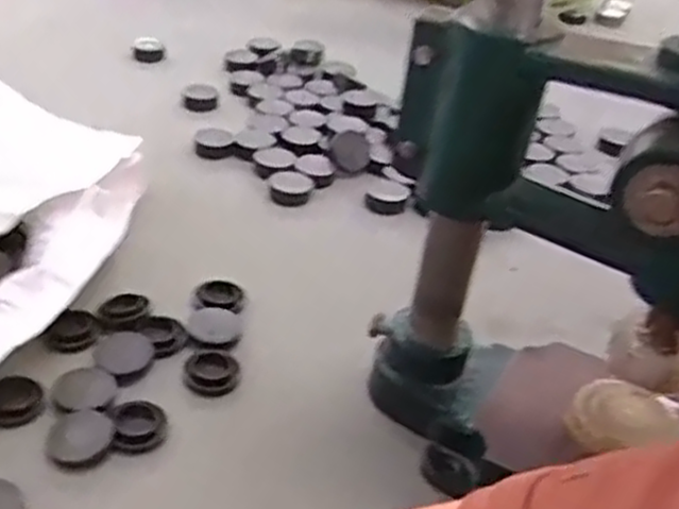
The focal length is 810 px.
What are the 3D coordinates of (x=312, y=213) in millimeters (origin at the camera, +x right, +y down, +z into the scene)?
(-21, -32, 627)

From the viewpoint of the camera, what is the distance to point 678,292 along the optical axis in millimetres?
360

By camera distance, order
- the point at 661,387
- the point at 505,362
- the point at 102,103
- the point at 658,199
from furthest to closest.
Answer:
the point at 102,103 > the point at 505,362 > the point at 661,387 > the point at 658,199

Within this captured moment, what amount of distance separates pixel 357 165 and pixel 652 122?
35.8cm

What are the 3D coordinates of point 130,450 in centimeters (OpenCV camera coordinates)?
(-10.6, 9.9, 39.9)

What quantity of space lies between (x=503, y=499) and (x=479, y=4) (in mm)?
206

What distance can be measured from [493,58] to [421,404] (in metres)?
0.19

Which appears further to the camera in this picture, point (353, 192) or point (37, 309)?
point (353, 192)

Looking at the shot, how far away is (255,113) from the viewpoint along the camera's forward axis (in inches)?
29.07

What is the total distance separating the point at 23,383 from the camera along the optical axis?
0.42 m

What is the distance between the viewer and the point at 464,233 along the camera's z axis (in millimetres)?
384

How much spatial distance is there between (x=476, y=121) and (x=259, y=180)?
30.8 centimetres

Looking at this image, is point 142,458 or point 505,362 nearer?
point 142,458

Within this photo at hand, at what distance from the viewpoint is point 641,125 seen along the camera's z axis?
0.33 meters

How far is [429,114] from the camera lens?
37.2 cm

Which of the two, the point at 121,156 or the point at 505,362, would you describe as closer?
the point at 505,362

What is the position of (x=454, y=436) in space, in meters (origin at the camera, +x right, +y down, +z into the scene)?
(0.059, 0.094, 0.419)

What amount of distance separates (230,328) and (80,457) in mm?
126

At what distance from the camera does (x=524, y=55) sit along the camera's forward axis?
330mm

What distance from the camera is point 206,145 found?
26.76 inches

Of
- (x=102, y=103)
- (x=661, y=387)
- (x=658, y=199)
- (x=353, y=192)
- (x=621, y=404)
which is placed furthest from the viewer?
(x=102, y=103)

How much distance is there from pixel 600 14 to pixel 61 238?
0.92m

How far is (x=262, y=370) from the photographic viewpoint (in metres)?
0.47
